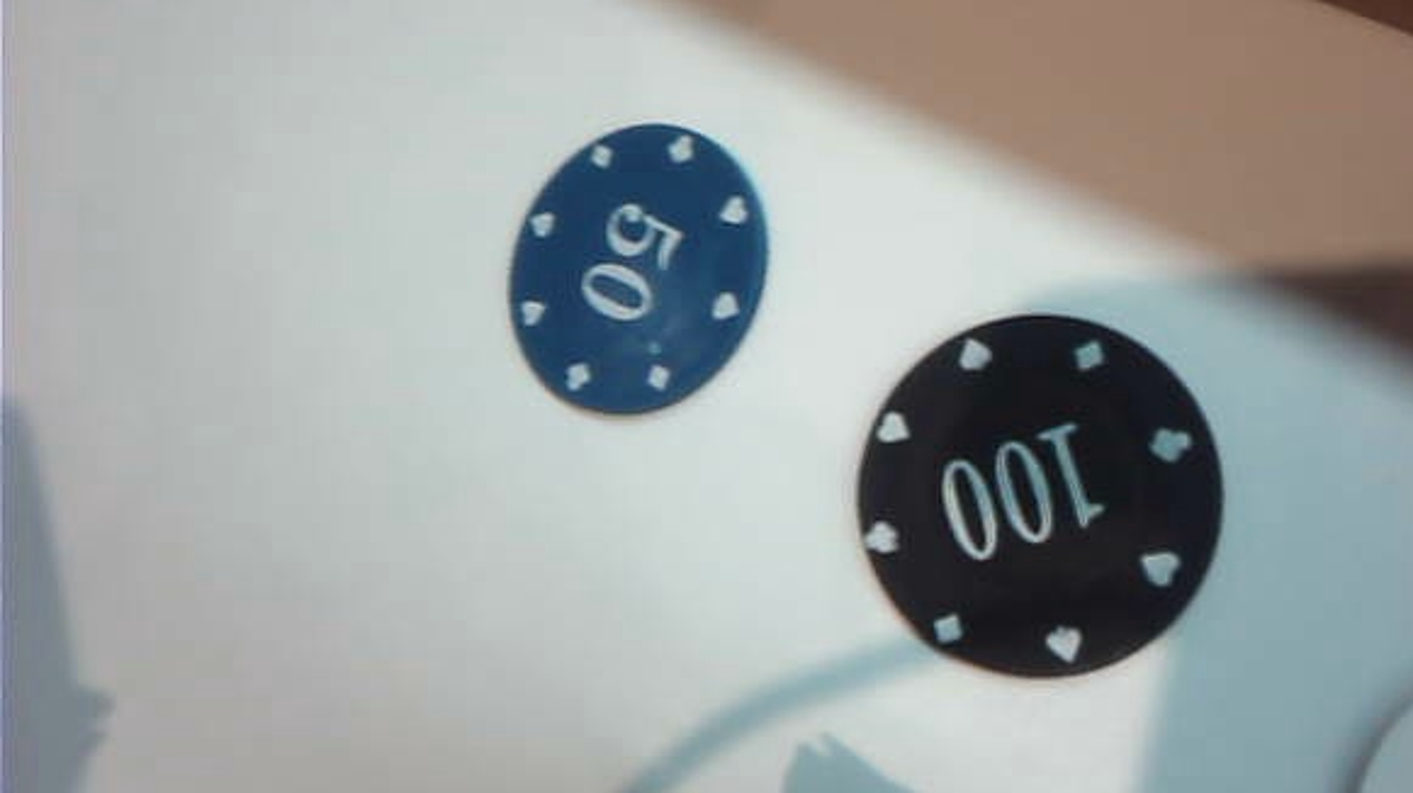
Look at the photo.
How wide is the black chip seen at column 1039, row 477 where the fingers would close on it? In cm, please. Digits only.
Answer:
3.9
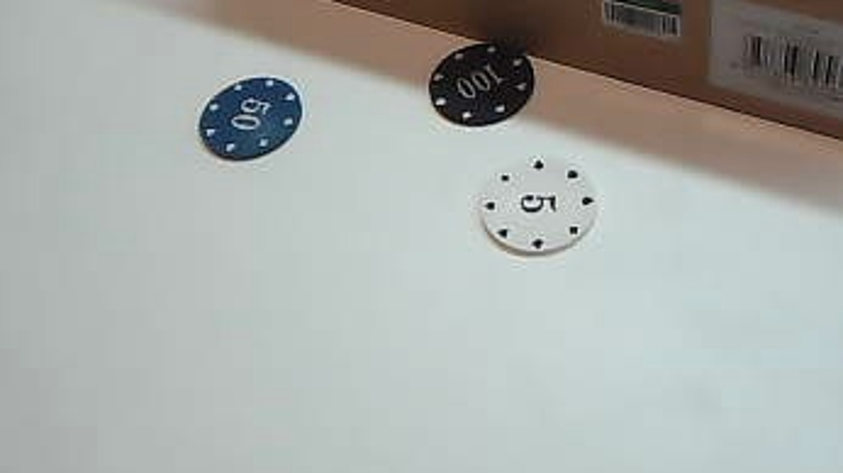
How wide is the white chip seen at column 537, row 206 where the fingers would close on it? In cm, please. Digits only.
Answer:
3.7
